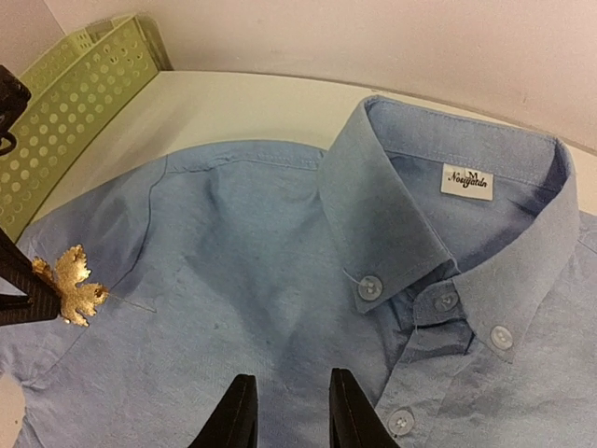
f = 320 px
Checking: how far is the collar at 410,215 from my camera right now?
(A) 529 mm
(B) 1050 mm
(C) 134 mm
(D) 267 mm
C
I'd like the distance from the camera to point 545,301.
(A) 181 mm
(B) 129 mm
B
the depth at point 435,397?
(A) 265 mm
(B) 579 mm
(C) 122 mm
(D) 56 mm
C
